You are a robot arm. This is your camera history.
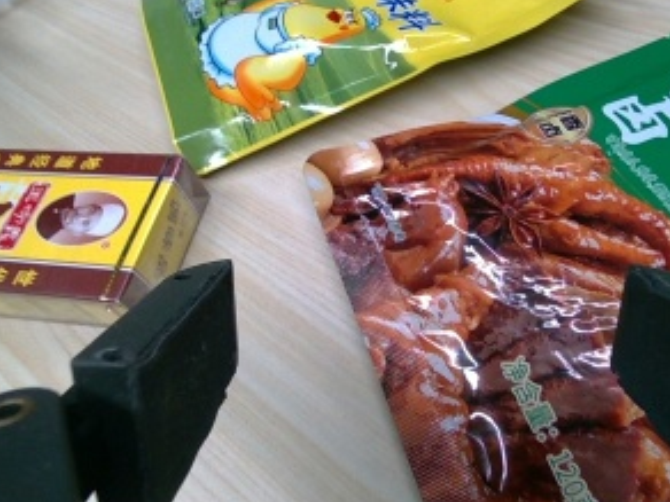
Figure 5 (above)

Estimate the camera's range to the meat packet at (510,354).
13.6 cm

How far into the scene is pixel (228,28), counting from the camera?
22.0 cm

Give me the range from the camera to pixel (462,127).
19.0 cm

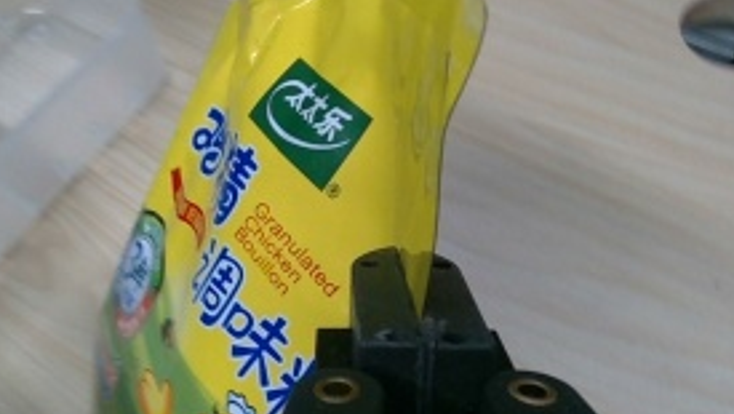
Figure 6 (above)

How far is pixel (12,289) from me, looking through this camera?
26.9 cm

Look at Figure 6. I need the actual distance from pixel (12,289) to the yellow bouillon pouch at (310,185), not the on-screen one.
22.8 cm

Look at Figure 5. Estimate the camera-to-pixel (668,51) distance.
18.8 cm

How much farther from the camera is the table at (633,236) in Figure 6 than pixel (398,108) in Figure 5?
3.2 cm

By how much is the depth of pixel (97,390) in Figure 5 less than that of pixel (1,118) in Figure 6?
26.5 cm

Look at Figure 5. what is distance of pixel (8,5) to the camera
29.8 cm

